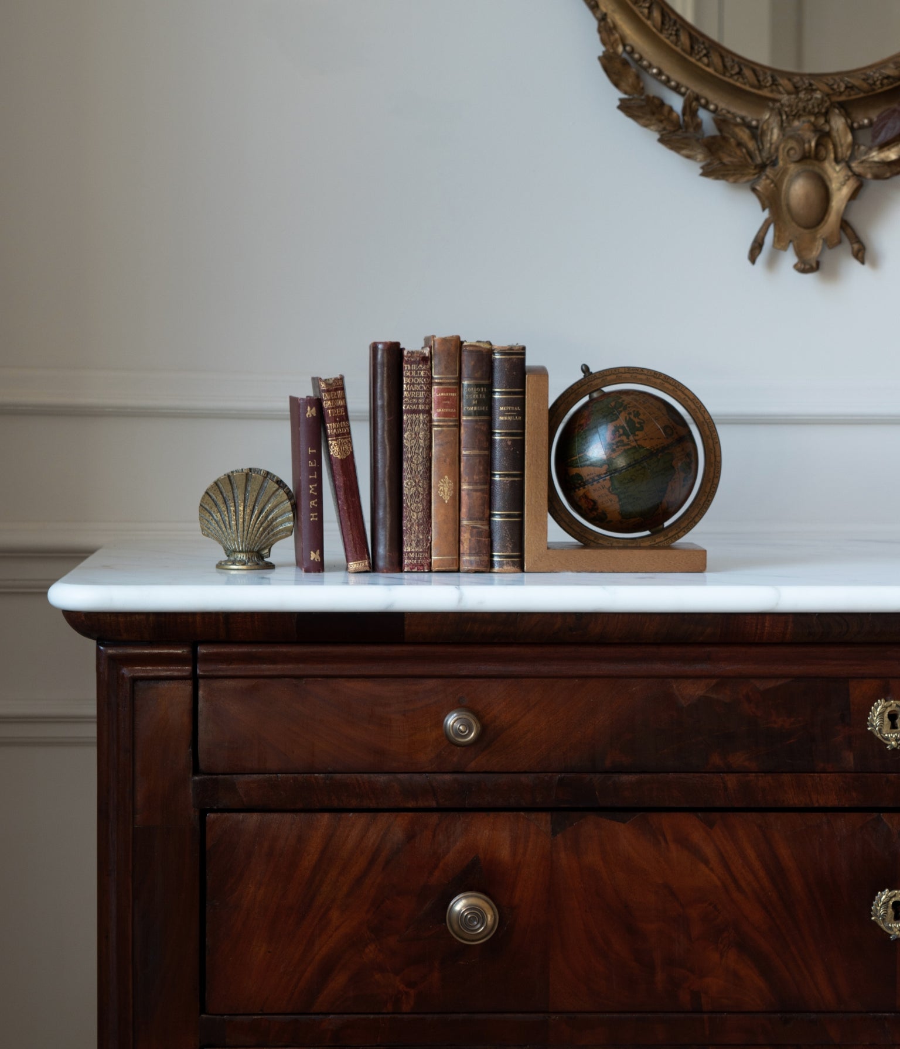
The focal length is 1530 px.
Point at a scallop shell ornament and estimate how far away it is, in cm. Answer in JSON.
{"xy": [247, 516], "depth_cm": 129.9}
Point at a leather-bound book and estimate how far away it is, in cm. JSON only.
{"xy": [445, 452], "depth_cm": 129.7}
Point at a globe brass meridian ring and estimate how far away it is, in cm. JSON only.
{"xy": [679, 402], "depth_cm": 134.9}
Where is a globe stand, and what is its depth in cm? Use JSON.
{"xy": [540, 503], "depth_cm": 129.8}
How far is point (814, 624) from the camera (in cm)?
119.2
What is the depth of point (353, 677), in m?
1.191
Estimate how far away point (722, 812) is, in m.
1.202
